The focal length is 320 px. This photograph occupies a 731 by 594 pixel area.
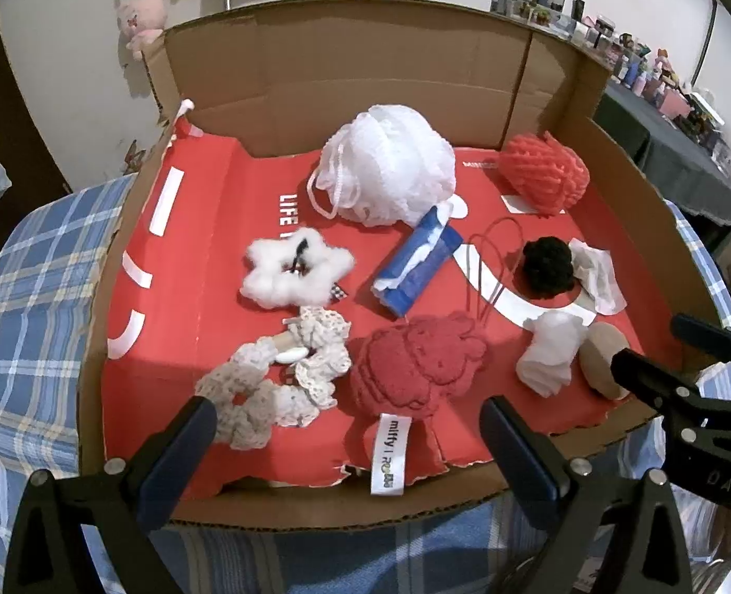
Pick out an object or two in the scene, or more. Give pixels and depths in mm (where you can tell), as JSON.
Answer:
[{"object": "black puff", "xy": [550, 260], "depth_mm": 178}, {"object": "white wad", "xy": [552, 358], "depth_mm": 149}, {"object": "red miffy plush pouch", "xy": [414, 362], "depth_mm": 130}, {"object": "blue tissue pack", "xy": [417, 263], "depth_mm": 174}, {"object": "blue plaid cloth", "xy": [21, 321]}, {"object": "white fluffy star", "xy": [293, 269]}]

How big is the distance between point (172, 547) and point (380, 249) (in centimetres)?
21.3

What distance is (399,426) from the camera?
0.123 m

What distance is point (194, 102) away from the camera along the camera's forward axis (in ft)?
0.620

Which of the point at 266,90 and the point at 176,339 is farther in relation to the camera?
the point at 266,90

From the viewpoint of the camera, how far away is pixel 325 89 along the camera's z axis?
0.210m

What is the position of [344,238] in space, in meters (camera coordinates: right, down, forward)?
(-0.014, -0.038, 0.206)

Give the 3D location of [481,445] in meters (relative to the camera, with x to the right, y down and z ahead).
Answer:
(0.058, 0.072, 0.138)

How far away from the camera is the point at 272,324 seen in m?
0.172

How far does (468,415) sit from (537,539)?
0.285 feet

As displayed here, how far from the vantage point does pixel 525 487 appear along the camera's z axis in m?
0.069

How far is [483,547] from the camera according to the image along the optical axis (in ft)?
0.378

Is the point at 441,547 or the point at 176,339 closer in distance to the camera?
the point at 441,547

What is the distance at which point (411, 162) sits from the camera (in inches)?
6.87

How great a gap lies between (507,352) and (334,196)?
134 millimetres

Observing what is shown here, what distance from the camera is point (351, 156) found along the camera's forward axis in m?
0.168

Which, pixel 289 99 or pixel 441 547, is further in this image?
pixel 289 99

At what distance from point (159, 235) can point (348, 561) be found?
20.2 cm
